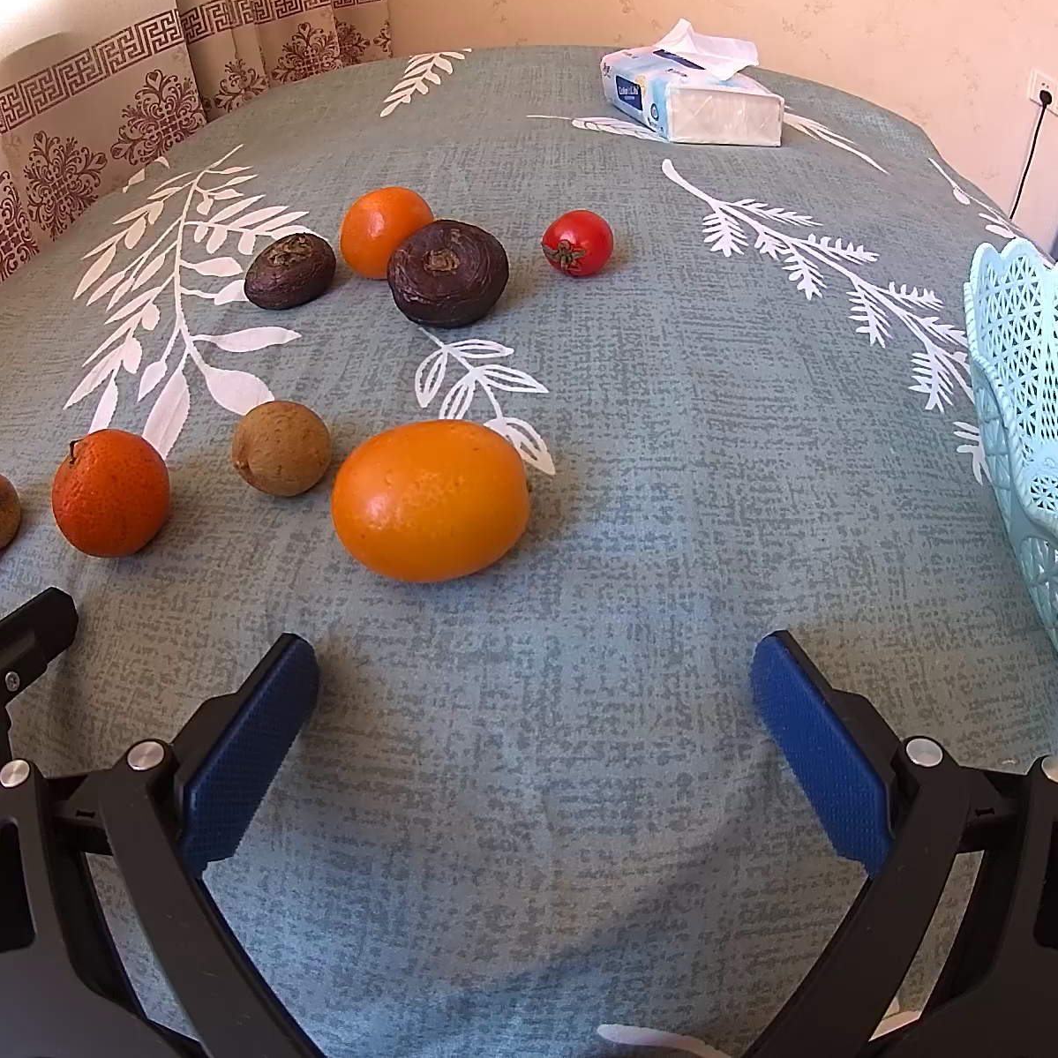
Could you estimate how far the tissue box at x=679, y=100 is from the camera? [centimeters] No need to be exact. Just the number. 27
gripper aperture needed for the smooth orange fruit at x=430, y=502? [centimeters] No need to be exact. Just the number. 4
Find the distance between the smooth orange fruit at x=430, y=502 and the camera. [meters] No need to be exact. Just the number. 0.11
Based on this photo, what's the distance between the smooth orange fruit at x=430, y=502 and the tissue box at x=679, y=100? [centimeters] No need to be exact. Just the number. 31
